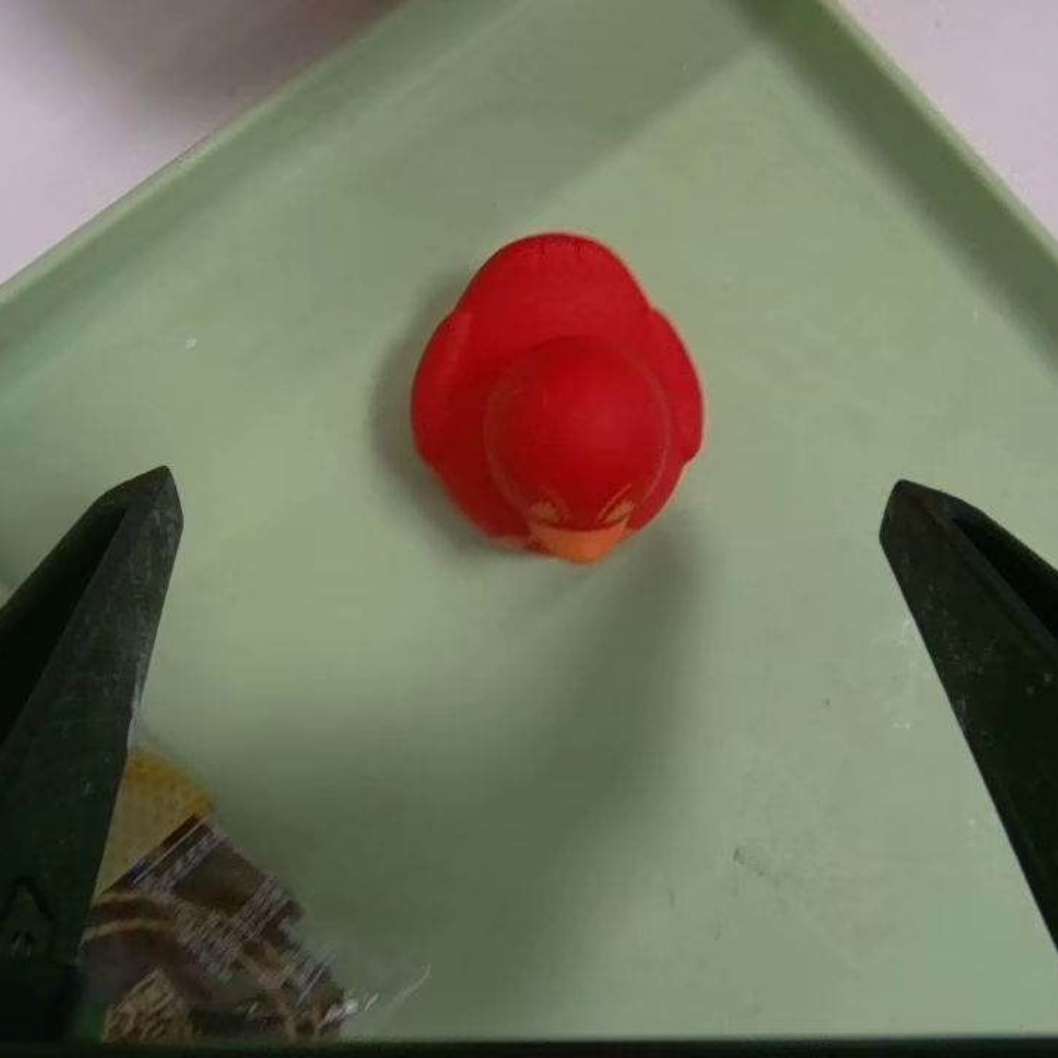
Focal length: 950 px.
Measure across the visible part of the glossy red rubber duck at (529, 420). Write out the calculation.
Physical span ~ 4.3 cm
Edge pixels: (444, 486), (663, 318)
Span in the image = sqrt((663 - 444)**2 + (486 - 318)**2) = 276 px
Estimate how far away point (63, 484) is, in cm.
16.4
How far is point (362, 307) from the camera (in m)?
0.169
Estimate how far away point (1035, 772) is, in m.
0.089
